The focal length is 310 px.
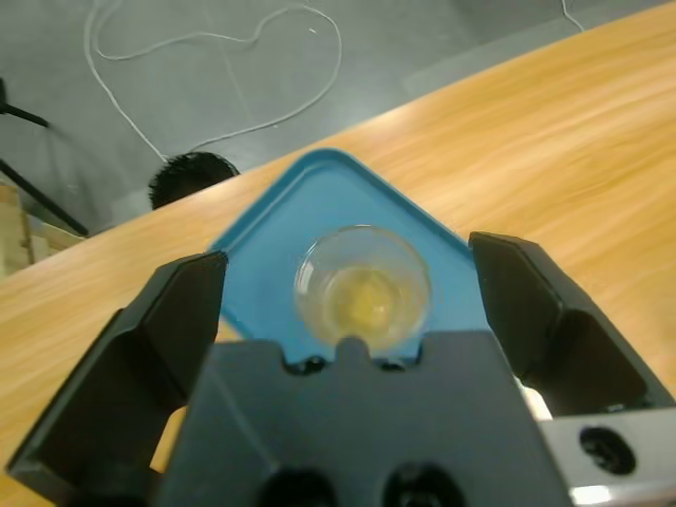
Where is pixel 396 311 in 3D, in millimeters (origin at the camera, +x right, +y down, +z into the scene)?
(40, 28, 240)

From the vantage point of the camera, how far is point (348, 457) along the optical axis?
0.136 ft

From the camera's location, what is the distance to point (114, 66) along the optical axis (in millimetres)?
1291

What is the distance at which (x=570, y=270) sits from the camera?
244mm

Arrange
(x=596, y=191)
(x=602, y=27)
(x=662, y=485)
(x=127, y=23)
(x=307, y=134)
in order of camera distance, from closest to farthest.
(x=662, y=485) < (x=596, y=191) < (x=602, y=27) < (x=307, y=134) < (x=127, y=23)

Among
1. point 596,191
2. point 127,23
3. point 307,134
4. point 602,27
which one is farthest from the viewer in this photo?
point 127,23

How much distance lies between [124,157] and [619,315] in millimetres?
1485

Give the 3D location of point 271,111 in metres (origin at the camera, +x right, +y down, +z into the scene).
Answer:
(-0.277, -0.616, 1.189)

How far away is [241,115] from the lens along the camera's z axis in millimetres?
1192

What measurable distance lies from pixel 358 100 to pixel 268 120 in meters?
0.345

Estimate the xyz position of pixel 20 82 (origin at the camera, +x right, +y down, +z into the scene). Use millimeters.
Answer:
(-1438, -847, 1312)

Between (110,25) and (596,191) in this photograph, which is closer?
(596,191)

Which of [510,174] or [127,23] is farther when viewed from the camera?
[127,23]

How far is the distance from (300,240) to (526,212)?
0.612ft

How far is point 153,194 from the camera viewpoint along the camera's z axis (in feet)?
2.714

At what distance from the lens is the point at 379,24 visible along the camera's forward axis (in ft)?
4.111

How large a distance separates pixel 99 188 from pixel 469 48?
1.498 meters

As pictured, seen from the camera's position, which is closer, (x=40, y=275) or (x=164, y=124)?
(x=40, y=275)

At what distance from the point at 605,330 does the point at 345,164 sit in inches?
9.24

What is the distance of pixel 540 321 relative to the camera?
7.9 centimetres

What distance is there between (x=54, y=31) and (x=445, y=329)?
2.162 m

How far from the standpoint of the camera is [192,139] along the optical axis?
1180 millimetres

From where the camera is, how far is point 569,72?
11.09 inches
